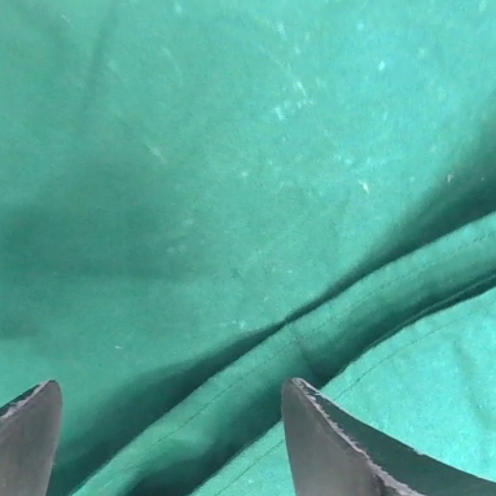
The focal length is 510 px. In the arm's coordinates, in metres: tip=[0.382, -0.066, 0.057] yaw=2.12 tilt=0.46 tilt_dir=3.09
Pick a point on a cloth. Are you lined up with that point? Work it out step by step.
Cloth: pixel (166, 183)
Where the gripper would land: (145, 320)
Gap right in the picture ≈ 0.008 m
Gap up in the picture ≈ 0.050 m
Picture right, in the arm's axes = (cos(yaw), sin(yaw)) = (cos(2.12), sin(2.12)) = (-0.522, 0.853)
Picture up, in the arm's axes = (-sin(yaw), cos(yaw)) = (-0.853, -0.522)
Move = gap right × picture right + gap up × picture up = 0.008 × (-0.522, 0.853) + 0.050 × (-0.853, -0.522) = (-0.047, -0.019) m
New position = tip + move = (0.382, -0.066) + (-0.047, -0.019) = (0.335, -0.085) m
Length of the move = √((-0.047)² + (-0.019)²) = 0.051 m
Lined up (within 0.02 m)? 0.051 ≥ 0.02, so no
